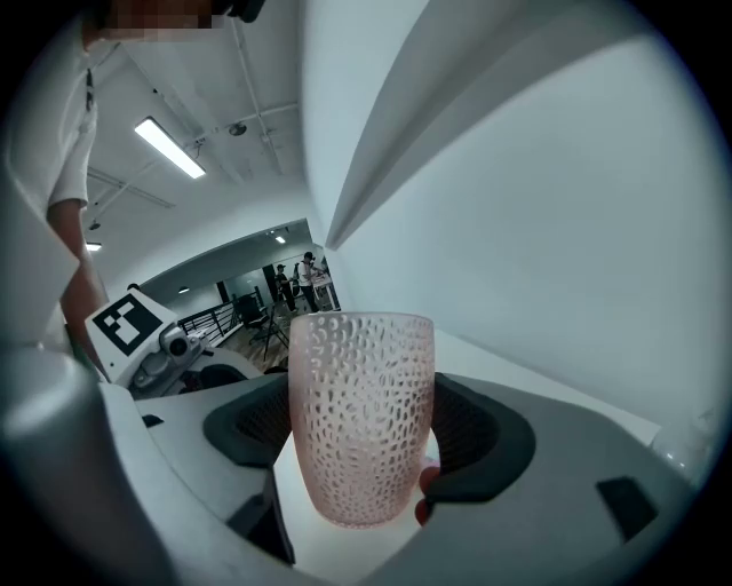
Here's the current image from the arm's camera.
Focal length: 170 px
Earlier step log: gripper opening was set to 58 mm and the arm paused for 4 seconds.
How far into the scene is the dimpled pale pink cup @ (361, 429), counting from the camera? In cm, please.
around 5.7 cm
Length of the straight line joining the dimpled pale pink cup @ (361, 429) and point (491, 184)? In cm, please.
around 48.6 cm
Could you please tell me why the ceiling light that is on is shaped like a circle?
The bright ceiling light is actually a long rectangle, not a circle.
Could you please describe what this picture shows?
A fisheye view shows a gripper with dark pads around a textured pale pink cup beside a white wall, with a person close by on the left and others in the background of a large room.
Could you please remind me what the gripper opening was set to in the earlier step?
It was 58 mm.
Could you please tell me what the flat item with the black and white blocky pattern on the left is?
It looks like a square fiducial marker, used for visual tracking.
